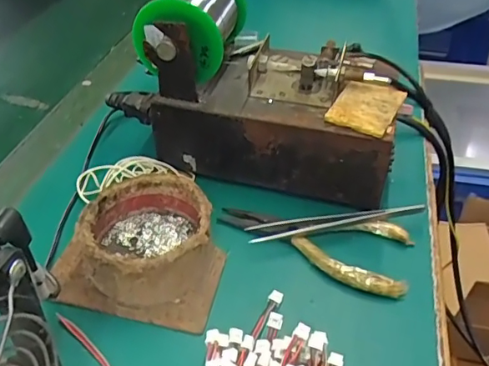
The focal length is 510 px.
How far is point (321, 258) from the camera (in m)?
0.348
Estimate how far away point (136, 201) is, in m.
0.315
